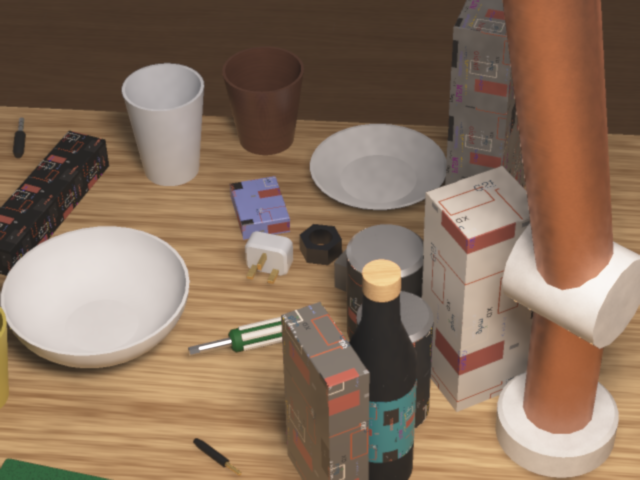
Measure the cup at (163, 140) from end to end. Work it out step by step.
Physical size ~ 13.0 cm
Edges: (163, 64), (163, 185)
Apparent size = 185 - 64 = 121 px
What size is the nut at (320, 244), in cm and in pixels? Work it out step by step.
Physical size ~ 4.2 cm
Edges: (300, 244), (341, 244)
Apparent size = 341 - 300 = 41 px
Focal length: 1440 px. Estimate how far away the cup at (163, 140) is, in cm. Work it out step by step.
Distance from the camera = focal length * physical size / apparent size = 1440 * 13.0 / 121 = 154.7 cm
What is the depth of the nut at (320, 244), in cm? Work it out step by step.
Distance from the camera = focal length * physical size / apparent size = 1440 * 4.2 / 41 = 147.5 cm
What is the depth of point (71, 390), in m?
1.339
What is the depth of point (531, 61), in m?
0.929
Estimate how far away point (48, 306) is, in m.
1.409
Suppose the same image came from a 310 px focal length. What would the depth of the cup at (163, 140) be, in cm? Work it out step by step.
Distance from the camera = focal length * physical size / apparent size = 310 * 13.0 / 121 = 33.3 cm
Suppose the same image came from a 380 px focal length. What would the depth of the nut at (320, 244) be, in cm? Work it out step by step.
Distance from the camera = focal length * physical size / apparent size = 380 * 4.2 / 41 = 38.9 cm
